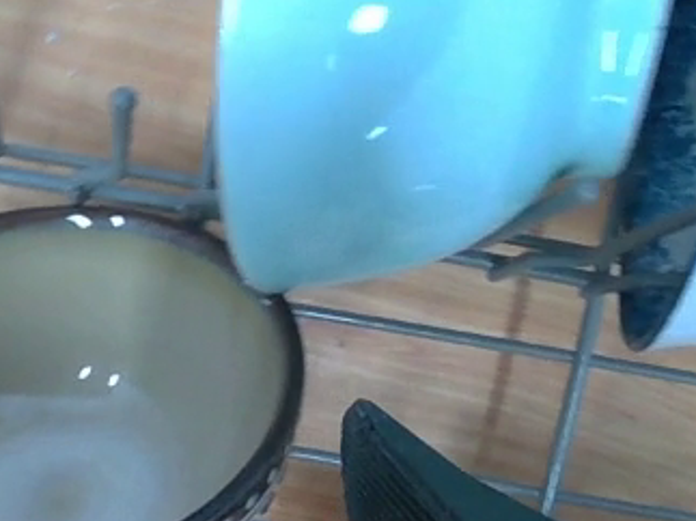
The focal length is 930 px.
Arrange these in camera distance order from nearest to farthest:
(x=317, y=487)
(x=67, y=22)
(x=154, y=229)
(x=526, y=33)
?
(x=526, y=33) < (x=154, y=229) < (x=67, y=22) < (x=317, y=487)

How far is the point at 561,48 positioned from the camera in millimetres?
158

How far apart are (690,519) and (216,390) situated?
0.19 metres

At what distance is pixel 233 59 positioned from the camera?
142 millimetres

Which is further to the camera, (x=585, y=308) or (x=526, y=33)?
(x=585, y=308)

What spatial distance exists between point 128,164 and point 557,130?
5.73 inches

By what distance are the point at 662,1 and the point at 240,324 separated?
99 mm

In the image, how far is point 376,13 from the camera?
0.14 metres

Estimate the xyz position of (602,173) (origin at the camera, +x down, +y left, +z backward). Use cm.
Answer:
(-1.5, -4.4, -17.7)

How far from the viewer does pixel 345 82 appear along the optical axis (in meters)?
0.15

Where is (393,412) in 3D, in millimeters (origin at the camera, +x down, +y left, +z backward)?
(48, -13, -297)

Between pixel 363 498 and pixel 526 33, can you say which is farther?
pixel 526 33

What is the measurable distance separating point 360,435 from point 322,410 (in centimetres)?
16.1

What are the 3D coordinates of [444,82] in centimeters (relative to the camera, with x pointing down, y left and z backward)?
(-2.8, -1.4, -15.3)

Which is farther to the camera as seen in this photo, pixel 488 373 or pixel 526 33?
pixel 488 373

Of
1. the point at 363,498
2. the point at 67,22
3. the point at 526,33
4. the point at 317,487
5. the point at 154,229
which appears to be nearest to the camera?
the point at 363,498

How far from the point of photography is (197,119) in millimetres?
277

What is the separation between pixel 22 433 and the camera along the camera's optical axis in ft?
0.65

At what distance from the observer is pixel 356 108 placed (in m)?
0.15

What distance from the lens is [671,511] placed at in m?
0.31

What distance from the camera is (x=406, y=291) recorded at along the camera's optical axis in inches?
11.52

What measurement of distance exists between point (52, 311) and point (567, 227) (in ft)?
0.53

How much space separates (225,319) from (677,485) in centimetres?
18.1
